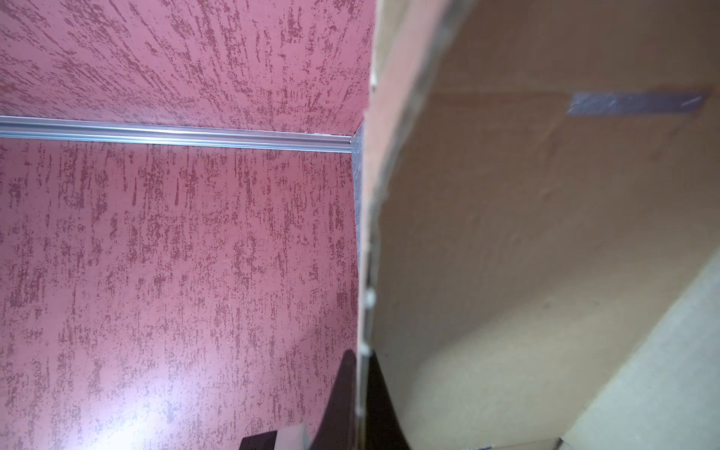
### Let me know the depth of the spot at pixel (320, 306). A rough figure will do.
around 69 centimeters

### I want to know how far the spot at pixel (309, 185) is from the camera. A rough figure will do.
around 72 centimeters

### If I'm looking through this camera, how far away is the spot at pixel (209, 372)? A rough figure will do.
around 61 centimeters

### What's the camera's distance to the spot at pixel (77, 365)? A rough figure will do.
around 54 centimeters

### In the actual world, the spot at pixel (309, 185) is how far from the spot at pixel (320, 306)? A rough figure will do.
around 32 centimeters

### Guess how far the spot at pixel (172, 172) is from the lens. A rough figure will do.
around 63 centimeters

